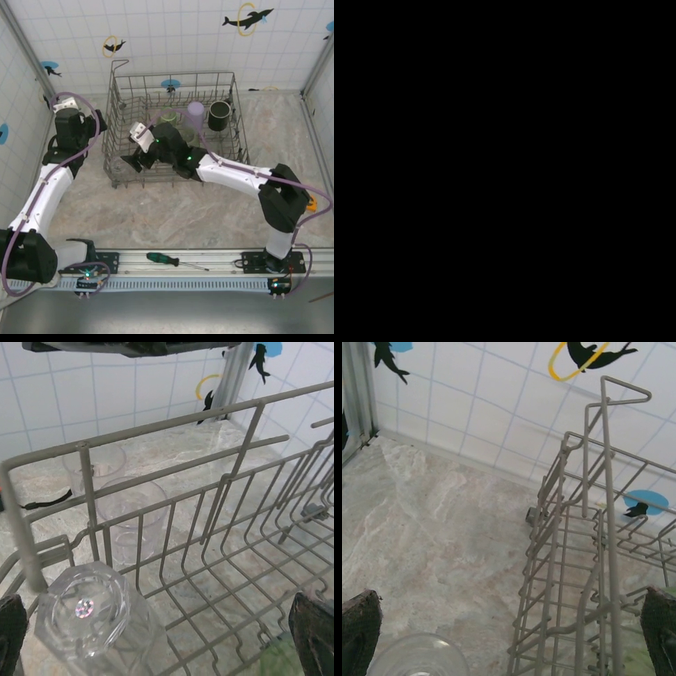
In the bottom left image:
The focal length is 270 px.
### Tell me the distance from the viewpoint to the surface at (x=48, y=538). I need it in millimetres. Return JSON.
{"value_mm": 366}

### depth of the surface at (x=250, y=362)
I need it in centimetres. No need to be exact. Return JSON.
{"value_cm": 60}

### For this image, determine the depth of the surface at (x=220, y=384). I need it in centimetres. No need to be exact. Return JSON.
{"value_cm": 64}

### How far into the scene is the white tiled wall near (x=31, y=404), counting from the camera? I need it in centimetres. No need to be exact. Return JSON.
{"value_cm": 46}

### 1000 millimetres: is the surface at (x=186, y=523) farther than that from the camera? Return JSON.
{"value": false}

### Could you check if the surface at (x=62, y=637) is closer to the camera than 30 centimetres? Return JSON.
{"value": true}

